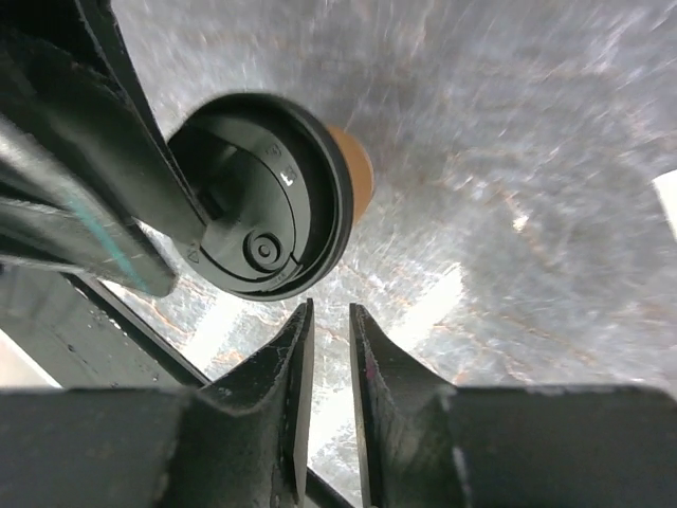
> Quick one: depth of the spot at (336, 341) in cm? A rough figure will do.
~29 cm
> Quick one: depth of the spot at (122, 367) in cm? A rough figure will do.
~37 cm
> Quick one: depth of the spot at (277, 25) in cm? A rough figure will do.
~24 cm
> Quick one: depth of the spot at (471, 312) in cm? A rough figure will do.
~25 cm
